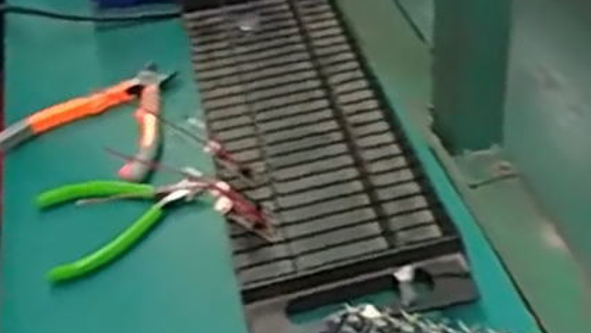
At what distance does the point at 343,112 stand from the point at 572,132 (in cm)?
22.0

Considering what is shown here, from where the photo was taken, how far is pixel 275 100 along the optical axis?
0.716m

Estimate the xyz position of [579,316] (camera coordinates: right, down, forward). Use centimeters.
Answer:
(17.1, 9.1, 53.8)

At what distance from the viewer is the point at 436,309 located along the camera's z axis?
52.6 centimetres

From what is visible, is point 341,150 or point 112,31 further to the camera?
point 112,31

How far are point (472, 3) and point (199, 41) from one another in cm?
30.8

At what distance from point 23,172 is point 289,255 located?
0.254m

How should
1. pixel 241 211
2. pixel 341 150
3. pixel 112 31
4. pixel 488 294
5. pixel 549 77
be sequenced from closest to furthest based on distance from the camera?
pixel 488 294 < pixel 241 211 < pixel 341 150 < pixel 549 77 < pixel 112 31

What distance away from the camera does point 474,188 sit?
2.008 ft

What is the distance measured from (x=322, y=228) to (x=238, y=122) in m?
0.139

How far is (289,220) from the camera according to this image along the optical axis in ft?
2.015

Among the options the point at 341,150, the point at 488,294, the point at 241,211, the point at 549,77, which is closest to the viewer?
the point at 488,294

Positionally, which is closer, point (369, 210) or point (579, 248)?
point (369, 210)

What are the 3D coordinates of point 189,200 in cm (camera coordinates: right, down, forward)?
(-7.4, 2.4, 63.8)

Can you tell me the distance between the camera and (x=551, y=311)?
0.536m

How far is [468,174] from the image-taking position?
63.0 cm

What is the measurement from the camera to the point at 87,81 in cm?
79.5

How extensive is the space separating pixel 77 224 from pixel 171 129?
109 millimetres

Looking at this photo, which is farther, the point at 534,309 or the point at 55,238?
the point at 55,238

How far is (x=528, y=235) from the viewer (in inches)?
22.52

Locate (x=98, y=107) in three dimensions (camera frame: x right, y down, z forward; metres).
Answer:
(-0.161, -0.049, 0.751)

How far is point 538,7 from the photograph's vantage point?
28.61 inches

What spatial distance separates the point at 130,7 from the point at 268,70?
19.8cm
